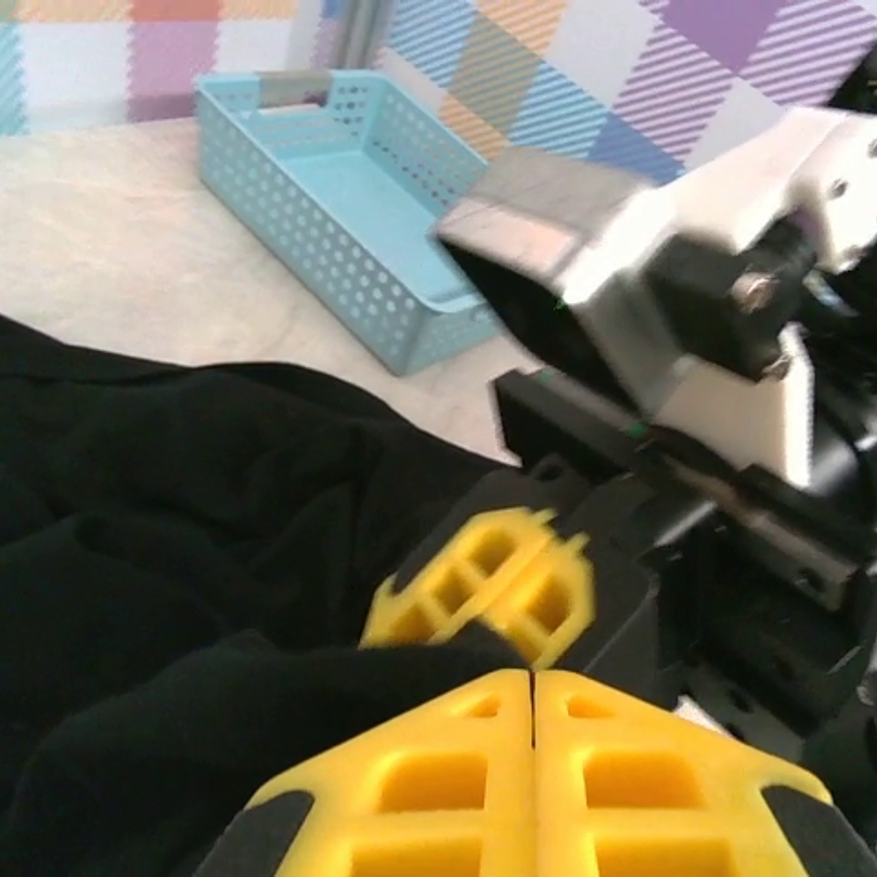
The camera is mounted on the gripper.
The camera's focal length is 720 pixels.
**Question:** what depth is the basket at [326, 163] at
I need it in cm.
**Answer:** 70.5cm

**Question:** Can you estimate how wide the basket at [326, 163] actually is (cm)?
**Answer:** 29.9cm

